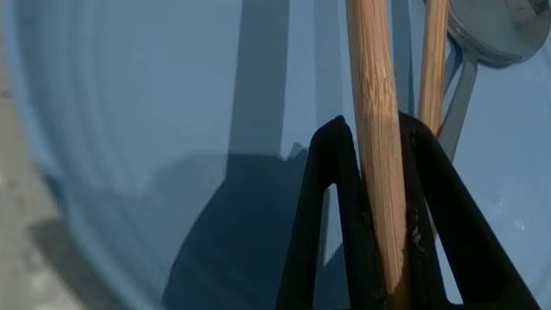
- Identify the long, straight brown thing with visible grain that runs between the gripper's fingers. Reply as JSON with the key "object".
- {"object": "wooden stick"}
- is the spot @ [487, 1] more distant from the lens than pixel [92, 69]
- Yep
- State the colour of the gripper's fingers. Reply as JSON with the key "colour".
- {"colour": "black"}
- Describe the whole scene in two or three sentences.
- A black gripper reaches over a large blue surface with a rounded edge, with a wooden stick between its fingers. Another wooden stick and a grey utensil with a rounded head are towards the upper right. Dark shadows fall across the blue surface, and a blurry greyish surface shows at the lower left.
